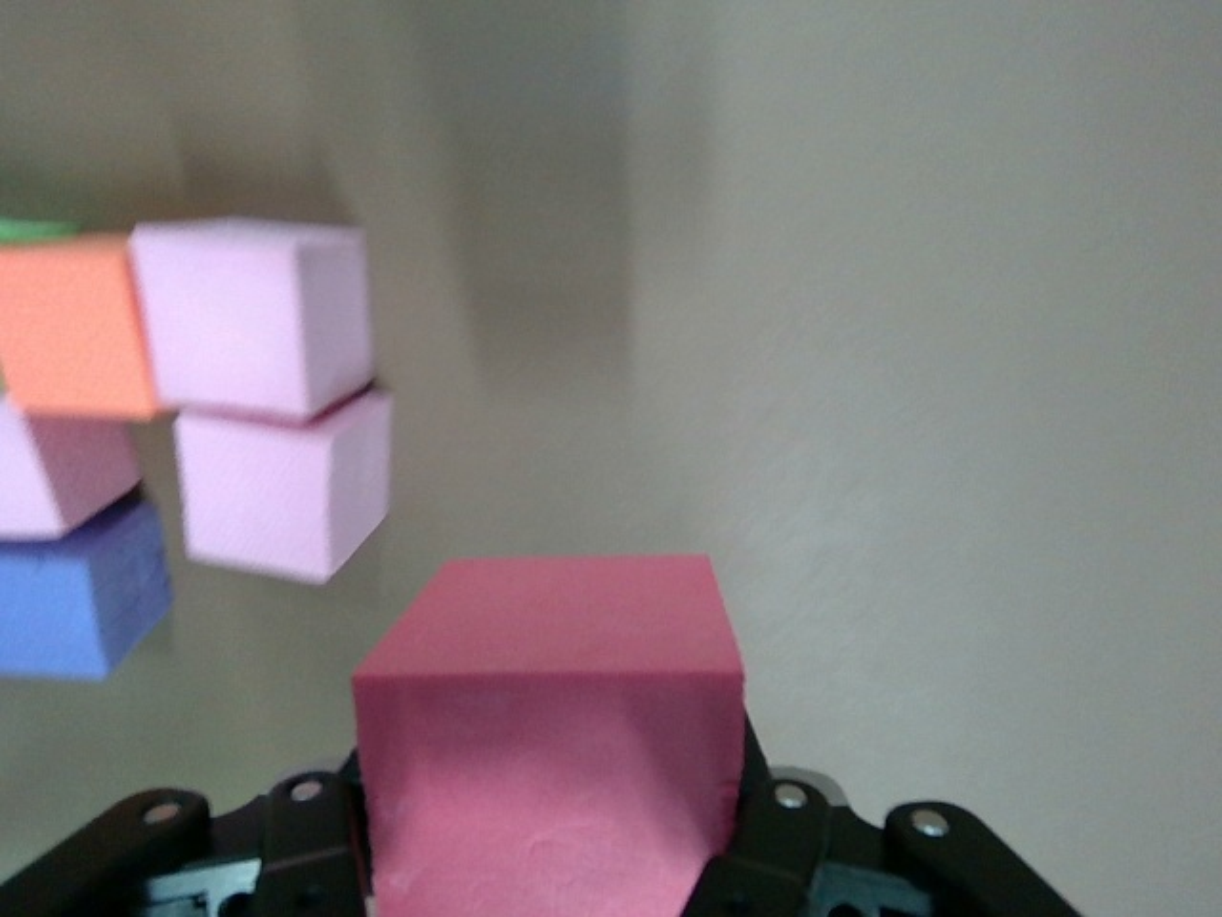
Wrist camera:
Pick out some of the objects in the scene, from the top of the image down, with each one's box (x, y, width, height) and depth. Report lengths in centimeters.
1. pink foam cube: [130, 218, 244, 202]; 26.1 cm
2. orange foam cube: [0, 233, 160, 187]; 26.8 cm
3. pink foam cube: [176, 392, 215, 191]; 28.3 cm
4. pink foam cube: [0, 397, 141, 144]; 30.2 cm
5. blue foam cube: [0, 495, 172, 185]; 31.7 cm
6. pink foam cube: [353, 556, 392, 361]; 11.1 cm

